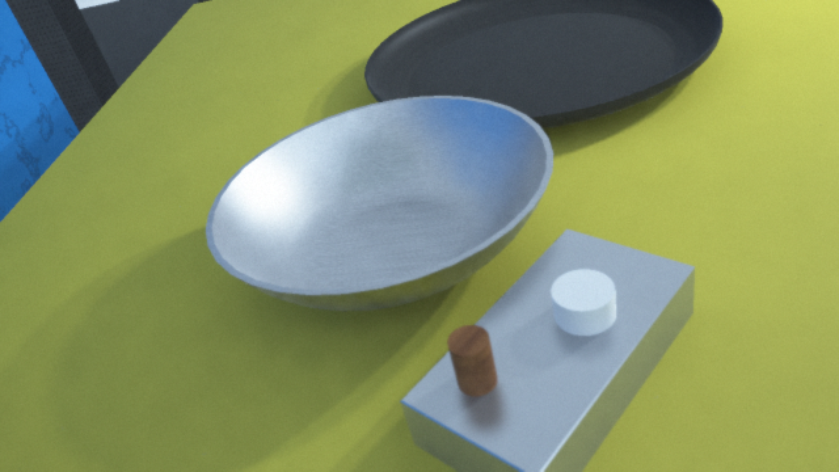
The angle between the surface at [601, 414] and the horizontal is 90°.
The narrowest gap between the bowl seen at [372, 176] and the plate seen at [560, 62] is 1.8 centimeters.
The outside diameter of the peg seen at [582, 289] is 2.2 centimeters.
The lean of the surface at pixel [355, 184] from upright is 52°.
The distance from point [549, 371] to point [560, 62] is 30.2 centimeters.
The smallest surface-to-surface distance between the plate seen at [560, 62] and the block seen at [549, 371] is 10.8 centimeters.
